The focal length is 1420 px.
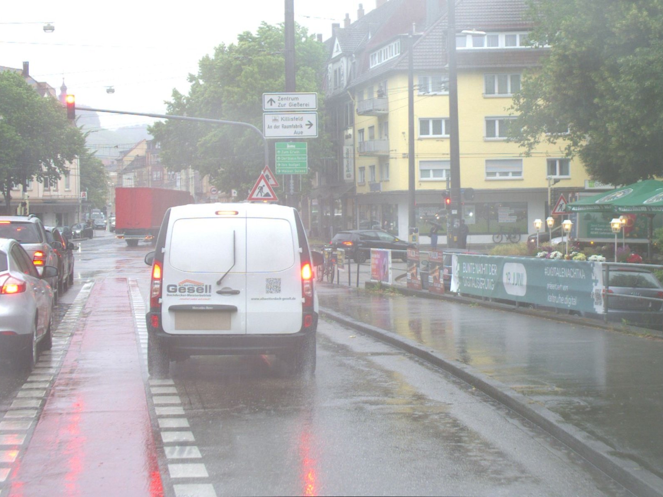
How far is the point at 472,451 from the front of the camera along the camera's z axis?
9.65m

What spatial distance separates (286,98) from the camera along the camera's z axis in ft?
150

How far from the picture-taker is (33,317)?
48.4 ft

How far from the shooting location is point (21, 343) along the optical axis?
14610 millimetres

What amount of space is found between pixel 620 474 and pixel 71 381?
6.83 meters

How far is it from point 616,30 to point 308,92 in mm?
11440

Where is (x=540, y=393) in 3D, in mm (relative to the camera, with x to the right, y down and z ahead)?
(1802, 1237, 12216)

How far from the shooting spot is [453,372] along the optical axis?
47.4 feet

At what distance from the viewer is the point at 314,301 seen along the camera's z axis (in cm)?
1389

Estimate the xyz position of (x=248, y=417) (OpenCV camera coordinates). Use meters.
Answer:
(-0.81, 1.63, 13.81)

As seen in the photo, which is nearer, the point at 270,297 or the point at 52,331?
the point at 270,297

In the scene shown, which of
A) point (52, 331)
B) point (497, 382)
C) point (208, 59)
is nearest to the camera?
point (497, 382)

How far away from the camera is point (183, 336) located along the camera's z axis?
1384 centimetres

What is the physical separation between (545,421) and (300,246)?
3.91 metres

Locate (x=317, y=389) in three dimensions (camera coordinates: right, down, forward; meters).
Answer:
(-0.14, 1.35, 13.72)

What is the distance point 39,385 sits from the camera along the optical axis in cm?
1395

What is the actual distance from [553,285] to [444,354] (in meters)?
5.69

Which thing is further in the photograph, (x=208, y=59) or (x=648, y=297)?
(x=208, y=59)

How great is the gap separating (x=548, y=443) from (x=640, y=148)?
37.6 m

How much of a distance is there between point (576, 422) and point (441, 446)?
4.12ft

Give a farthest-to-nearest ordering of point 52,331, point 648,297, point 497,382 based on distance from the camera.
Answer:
point 648,297 > point 52,331 > point 497,382

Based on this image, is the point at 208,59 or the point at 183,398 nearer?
the point at 183,398

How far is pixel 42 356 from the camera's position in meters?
14.8
